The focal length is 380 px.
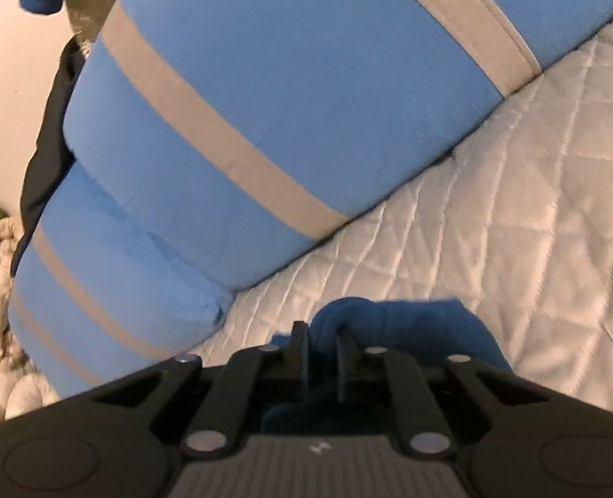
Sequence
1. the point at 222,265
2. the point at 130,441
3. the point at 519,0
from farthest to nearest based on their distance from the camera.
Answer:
the point at 222,265 → the point at 519,0 → the point at 130,441

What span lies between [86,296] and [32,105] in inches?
19.13

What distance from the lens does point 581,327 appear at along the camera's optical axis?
0.497 feet

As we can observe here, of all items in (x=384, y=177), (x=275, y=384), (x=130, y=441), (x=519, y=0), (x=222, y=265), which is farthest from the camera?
(x=222, y=265)

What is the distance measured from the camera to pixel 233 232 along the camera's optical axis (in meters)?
0.372

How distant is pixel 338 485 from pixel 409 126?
0.264 meters

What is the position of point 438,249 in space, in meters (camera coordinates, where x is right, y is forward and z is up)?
(0.093, 0.258, -0.001)

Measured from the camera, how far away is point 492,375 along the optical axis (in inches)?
3.04

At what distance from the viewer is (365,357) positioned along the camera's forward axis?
0.097 m

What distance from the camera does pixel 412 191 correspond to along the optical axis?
0.299 meters

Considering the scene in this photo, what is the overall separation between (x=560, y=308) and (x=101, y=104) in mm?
412

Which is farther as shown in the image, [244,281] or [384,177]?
[244,281]

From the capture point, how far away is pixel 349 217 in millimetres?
347

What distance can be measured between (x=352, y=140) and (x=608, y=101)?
0.625 feet

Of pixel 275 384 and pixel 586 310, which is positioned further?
pixel 586 310

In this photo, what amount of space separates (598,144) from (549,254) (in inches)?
2.85

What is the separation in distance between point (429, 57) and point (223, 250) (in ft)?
0.893

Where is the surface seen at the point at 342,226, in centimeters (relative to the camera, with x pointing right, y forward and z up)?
(3.4, 36.5, 2.1)

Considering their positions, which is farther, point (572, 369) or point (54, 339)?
point (54, 339)

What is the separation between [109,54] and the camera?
294 millimetres

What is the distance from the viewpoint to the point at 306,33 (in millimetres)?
237

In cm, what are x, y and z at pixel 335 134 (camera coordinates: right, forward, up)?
(2.2, 28.3, 8.7)

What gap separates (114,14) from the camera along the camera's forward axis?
10.92 inches
